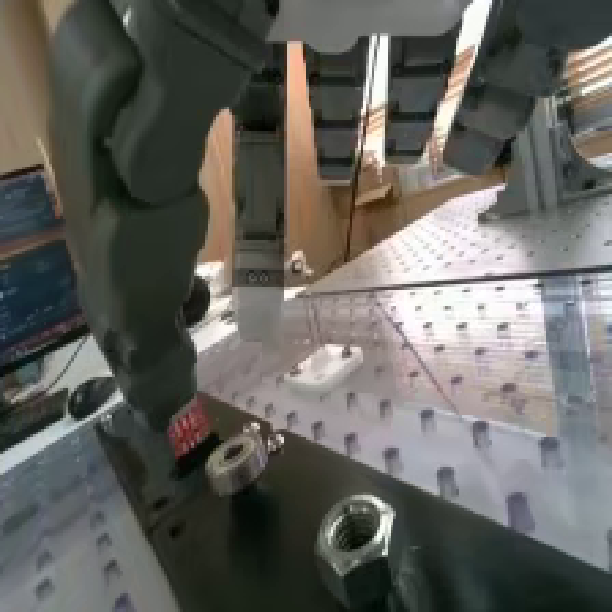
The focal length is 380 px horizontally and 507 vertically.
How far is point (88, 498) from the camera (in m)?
0.220
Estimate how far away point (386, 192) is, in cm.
292.4
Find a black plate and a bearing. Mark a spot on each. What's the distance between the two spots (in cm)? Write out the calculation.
Black plate: at (274, 547), depth ≈ 12.4 cm
Bearing: at (236, 465), depth ≈ 13.9 cm
Offset in the image plane ≈ 2.2 cm
Depth offset = 13.9 − 12.4 = 1.5 cm
Distance = √(offset in the image plane² + depth offset²) = √(2.2² + 1.5²) = 2.7 cm
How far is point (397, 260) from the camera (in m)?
0.445
